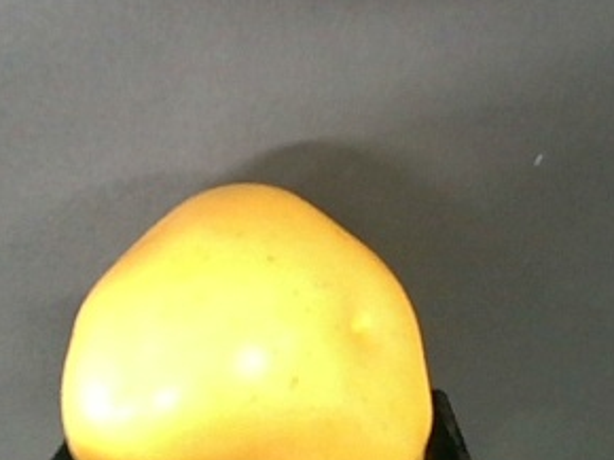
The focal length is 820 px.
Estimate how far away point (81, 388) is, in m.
0.122
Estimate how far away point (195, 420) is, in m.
0.115
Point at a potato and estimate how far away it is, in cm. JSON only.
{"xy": [248, 386], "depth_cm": 11.6}
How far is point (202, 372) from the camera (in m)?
0.116
